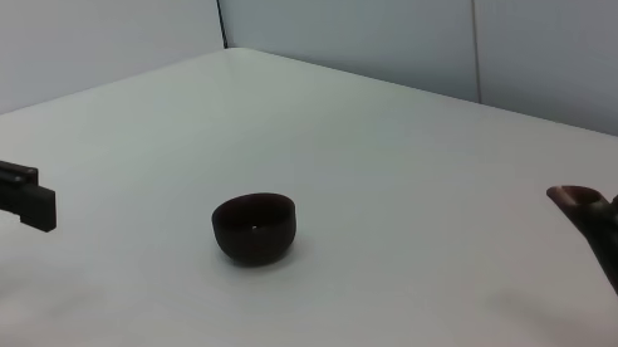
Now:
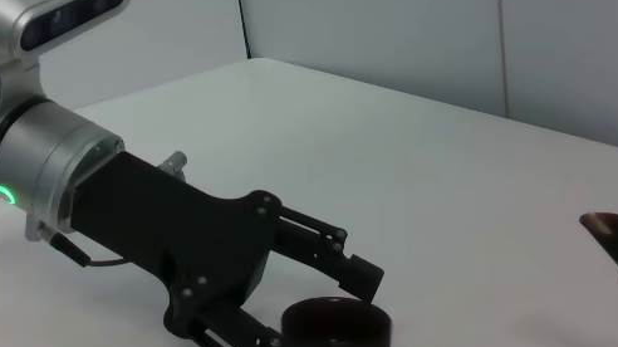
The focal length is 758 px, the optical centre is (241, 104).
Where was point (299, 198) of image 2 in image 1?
[275, 182]
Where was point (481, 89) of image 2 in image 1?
[453, 76]
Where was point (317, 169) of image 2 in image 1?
[292, 154]
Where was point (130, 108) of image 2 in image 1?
[105, 98]
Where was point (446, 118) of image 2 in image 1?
[419, 104]
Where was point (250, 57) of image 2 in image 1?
[226, 47]
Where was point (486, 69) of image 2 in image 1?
[458, 56]
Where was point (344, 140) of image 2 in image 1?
[319, 126]
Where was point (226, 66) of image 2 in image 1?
[202, 56]
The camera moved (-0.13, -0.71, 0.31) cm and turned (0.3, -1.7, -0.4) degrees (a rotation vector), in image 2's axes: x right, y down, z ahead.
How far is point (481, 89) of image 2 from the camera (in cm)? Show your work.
Match in image 1: (453, 76)
Lens distortion: small
Corrected for the turn = (453, 76) rotated by (-0.3, 1.7, 0.4) degrees = (478, 81)
Parallax in y = 81 − 89 = -8 px, too small to triangulate
Depth ≈ 68.9 cm
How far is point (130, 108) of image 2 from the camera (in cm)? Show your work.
Match in image 1: (105, 98)
Lens distortion: small
Corrected for the turn = (105, 98) rotated by (-0.3, 1.7, 0.4) degrees = (128, 101)
Parallax in y = 101 − 108 = -7 px, too small to triangulate
Depth ≈ 84.8 cm
